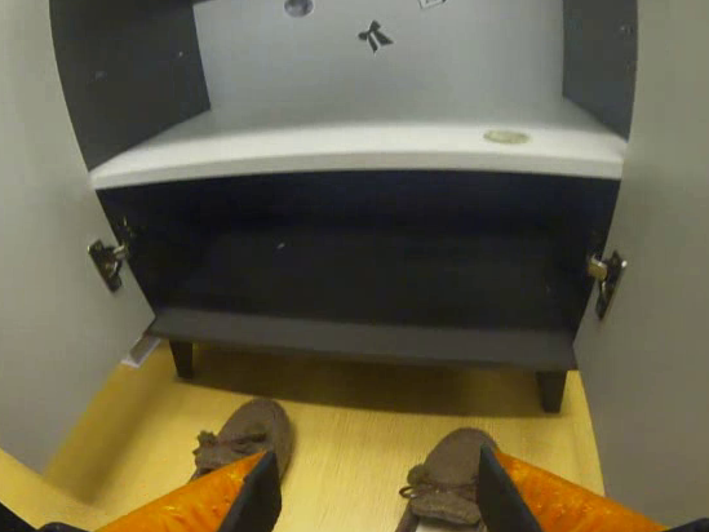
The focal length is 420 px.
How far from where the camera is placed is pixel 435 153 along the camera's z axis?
263mm

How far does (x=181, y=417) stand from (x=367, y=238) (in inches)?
13.91

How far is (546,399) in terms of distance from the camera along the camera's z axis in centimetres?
39.0

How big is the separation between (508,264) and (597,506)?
39.5cm

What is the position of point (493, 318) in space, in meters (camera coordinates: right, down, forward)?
(0.135, 0.057, 0.381)

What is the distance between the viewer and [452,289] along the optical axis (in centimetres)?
42.7

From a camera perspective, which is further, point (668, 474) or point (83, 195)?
point (83, 195)

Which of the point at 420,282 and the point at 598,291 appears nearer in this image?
the point at 598,291

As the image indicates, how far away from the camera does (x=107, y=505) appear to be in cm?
33.3

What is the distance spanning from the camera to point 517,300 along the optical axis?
0.399 m

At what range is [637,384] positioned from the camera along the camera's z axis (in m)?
0.207

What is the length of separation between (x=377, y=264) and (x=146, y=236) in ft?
0.885

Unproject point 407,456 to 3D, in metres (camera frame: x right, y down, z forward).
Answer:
(0.052, 0.221, 0.378)

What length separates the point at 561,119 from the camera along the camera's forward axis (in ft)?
1.092

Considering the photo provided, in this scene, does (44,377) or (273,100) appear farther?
(273,100)

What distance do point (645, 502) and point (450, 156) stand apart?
0.945 feet

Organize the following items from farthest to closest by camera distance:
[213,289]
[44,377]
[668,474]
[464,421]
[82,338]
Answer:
[213,289] > [464,421] > [82,338] > [44,377] > [668,474]

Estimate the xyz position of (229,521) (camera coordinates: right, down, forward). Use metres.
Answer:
(-0.036, 0.078, 0.089)

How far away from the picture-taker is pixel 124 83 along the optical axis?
368mm

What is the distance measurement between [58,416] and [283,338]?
24.0cm

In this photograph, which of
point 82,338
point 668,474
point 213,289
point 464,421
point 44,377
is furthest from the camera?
point 213,289

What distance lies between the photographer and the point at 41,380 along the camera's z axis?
0.880 ft

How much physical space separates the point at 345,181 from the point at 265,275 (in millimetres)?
201
